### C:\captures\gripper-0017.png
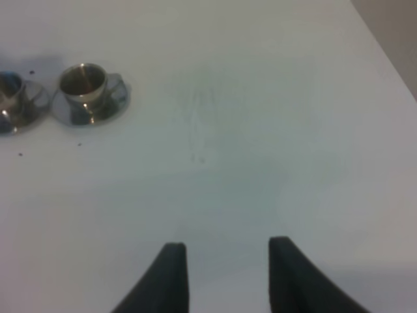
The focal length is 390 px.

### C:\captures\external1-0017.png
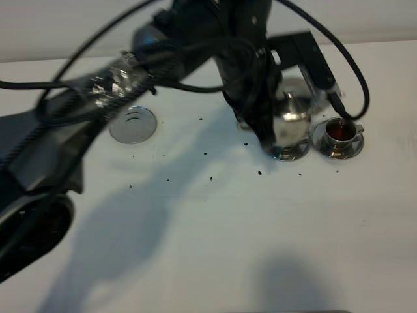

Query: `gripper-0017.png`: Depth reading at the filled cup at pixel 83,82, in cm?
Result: About 48.7 centimeters
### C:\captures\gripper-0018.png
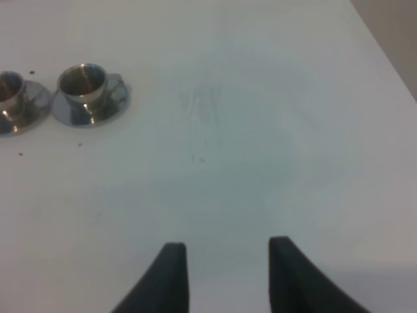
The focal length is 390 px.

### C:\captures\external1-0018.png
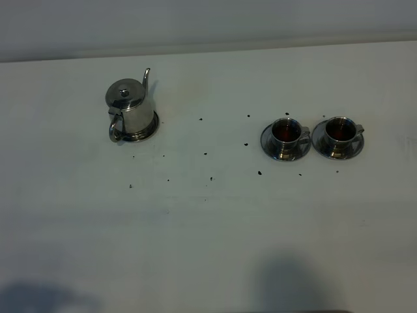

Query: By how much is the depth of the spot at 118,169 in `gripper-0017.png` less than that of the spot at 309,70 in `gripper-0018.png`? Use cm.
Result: 8.7 centimeters
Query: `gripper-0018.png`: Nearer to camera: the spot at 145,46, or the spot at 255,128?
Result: The spot at 255,128
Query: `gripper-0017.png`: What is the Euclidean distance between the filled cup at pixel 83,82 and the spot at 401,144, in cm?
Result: About 37.6 centimeters
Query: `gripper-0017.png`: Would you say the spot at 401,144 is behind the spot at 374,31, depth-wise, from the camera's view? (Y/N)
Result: N
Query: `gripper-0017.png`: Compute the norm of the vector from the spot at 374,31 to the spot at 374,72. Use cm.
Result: About 9.6 centimeters
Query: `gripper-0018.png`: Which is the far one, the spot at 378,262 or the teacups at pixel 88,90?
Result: The teacups at pixel 88,90
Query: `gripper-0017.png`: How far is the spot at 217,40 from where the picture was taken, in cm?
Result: About 56.9 centimeters
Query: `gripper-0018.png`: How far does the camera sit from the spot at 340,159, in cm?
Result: About 42.4 centimeters
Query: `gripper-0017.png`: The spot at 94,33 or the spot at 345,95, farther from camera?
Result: The spot at 94,33
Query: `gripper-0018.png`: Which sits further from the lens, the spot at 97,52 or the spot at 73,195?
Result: The spot at 97,52
